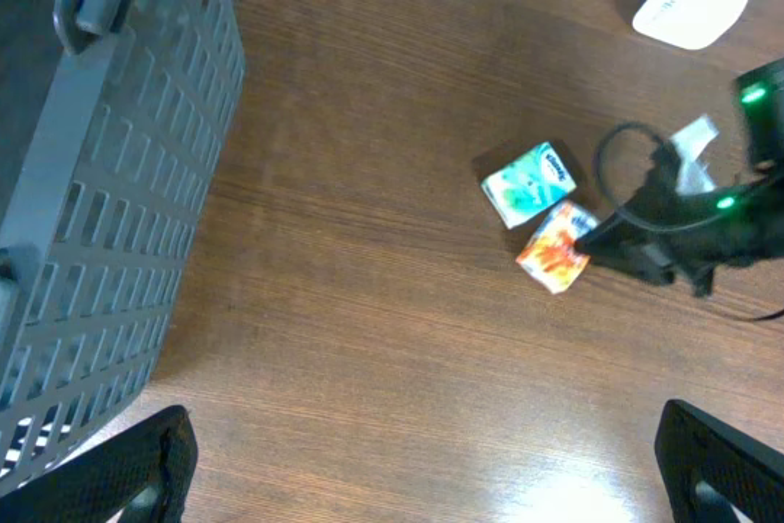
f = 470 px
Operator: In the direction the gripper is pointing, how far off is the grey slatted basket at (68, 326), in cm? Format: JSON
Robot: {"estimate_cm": 12.8}
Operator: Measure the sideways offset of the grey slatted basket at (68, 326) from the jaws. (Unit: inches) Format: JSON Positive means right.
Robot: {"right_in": -7.2}
